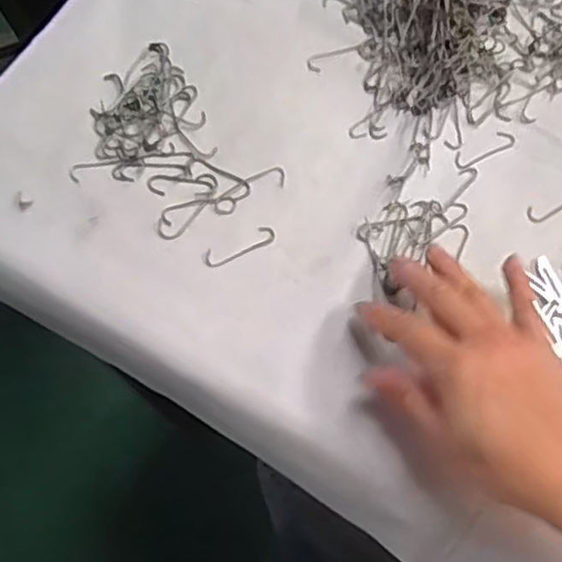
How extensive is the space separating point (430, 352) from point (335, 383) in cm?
6.8

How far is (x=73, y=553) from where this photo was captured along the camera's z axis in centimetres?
114.3

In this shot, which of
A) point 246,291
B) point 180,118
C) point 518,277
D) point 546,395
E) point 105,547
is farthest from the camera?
point 105,547

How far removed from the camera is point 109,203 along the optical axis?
0.43 m

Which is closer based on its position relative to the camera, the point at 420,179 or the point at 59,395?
the point at 420,179

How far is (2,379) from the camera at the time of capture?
1.25m

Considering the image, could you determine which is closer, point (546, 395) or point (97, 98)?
point (546, 395)

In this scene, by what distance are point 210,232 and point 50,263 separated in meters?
0.10

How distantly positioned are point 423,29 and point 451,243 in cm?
14.9

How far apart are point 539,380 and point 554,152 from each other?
0.19 meters

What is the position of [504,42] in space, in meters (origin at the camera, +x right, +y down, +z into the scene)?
(0.148, -0.157, 0.457)

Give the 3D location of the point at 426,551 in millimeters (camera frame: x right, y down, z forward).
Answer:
(80, 149, 365)

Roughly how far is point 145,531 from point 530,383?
3.398 ft

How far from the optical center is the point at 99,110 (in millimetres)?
453

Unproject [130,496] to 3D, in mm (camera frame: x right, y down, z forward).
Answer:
(-269, 386, 1210)

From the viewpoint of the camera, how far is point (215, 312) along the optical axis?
402 millimetres

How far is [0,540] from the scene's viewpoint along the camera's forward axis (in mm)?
1118

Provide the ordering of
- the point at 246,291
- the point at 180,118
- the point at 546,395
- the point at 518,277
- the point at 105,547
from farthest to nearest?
the point at 105,547 → the point at 180,118 → the point at 246,291 → the point at 518,277 → the point at 546,395

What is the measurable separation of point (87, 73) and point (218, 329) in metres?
0.20

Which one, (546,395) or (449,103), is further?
(449,103)

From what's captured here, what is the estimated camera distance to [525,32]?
1.520 ft

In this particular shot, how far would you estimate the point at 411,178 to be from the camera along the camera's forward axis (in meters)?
0.42

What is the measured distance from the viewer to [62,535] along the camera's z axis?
1152 millimetres
